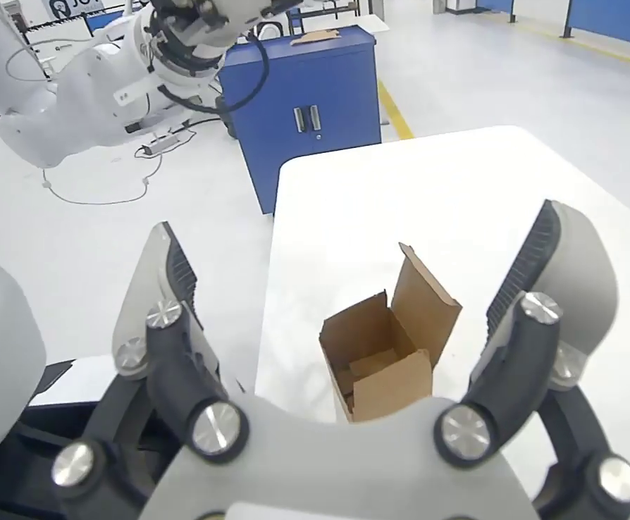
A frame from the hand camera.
(1) Give me the depth of the surface at (583, 463). No need to be exact. Reply in plain English.
Solution: The camera is 6 centimeters from the surface at (583, 463).
(2) Tell me whether the carton seen at (379, 352) is closer to the camera than the surface at (330, 155). Return a boolean.
Solution: True
(3) How far away does the surface at (200, 239) sit from the point where this was shot? No need to be exact. Reply in plain English.
Solution: I'd say 194 centimeters.
(4) Which one's further back, the surface at (552, 127) or the surface at (136, 402)? Reply in plain English.
Solution: Looks like the surface at (552, 127).
(5) If I'm looking through this camera, how far away is the surface at (576, 27)? No need to be exact. Reply in plain English.
Solution: Estimated at 325 centimeters.
(6) Tell me the distance from the camera to the surface at (228, 467). No need to be exact. Reply in plain English.
Solution: Looks like 6 centimeters.
